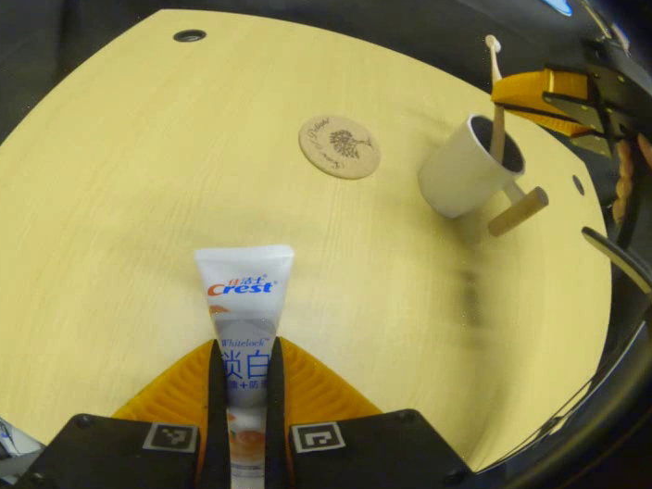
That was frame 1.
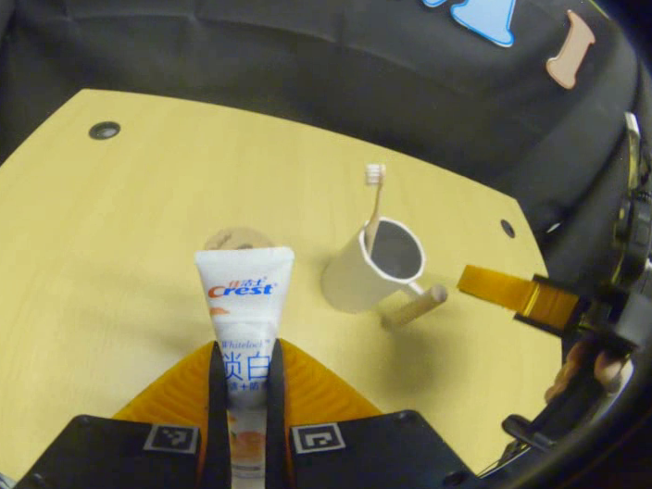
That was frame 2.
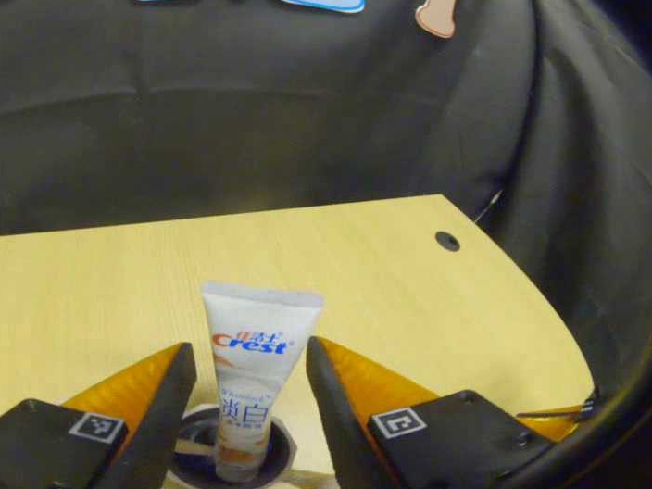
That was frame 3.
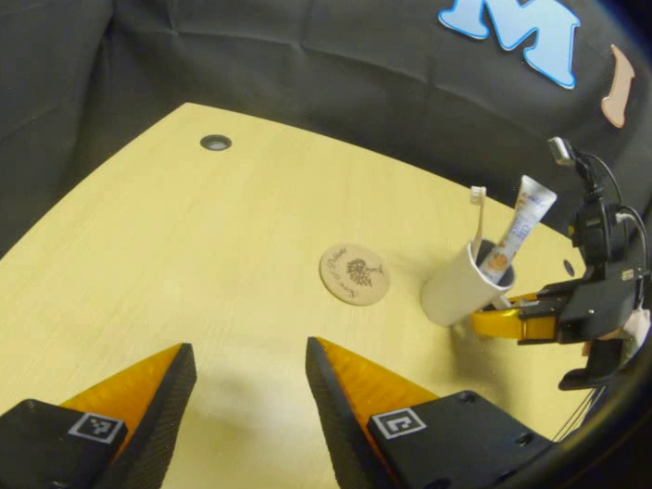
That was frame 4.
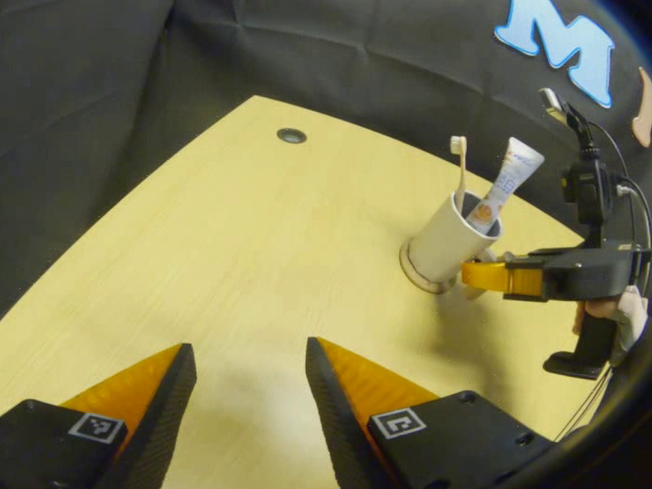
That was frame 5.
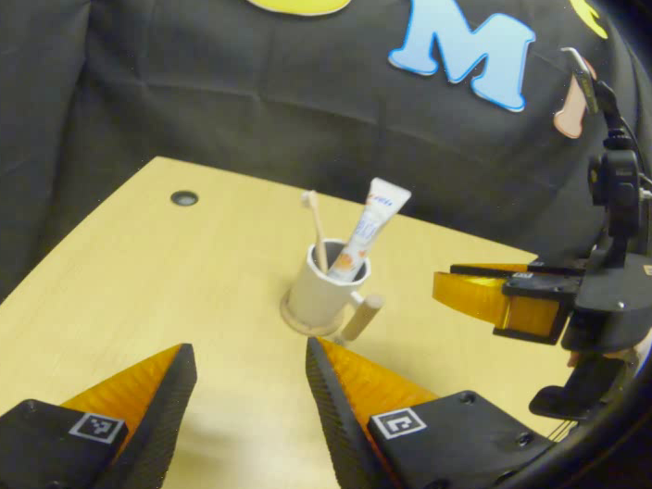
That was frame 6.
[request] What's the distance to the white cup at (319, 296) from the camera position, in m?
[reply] 0.302 m
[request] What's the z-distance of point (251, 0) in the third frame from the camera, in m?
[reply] 0.253 m
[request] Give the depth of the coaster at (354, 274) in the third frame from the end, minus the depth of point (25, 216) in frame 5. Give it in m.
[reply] -0.082 m
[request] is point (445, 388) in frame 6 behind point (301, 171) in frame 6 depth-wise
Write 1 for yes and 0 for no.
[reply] 0
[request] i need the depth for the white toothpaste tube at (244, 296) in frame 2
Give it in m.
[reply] 0.120 m
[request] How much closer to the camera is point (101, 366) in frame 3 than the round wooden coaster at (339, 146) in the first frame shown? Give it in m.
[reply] 0.133 m
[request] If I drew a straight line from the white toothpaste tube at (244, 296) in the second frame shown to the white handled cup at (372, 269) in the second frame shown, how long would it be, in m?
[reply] 0.171 m
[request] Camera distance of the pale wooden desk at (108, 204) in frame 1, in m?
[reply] 0.213 m
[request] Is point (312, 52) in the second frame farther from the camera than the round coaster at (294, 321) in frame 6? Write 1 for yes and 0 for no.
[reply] 1
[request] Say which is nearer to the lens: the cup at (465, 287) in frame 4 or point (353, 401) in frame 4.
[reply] point (353, 401) in frame 4
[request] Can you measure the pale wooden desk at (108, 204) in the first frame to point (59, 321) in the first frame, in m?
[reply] 0.132 m
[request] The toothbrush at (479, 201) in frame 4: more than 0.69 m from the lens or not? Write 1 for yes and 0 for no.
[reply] 0
